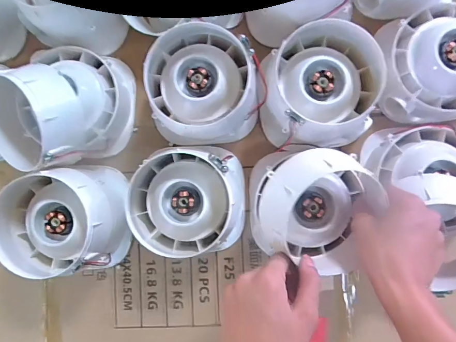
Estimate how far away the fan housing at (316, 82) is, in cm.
41.3
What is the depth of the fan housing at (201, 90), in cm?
41.3
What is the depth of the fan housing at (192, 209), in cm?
41.2
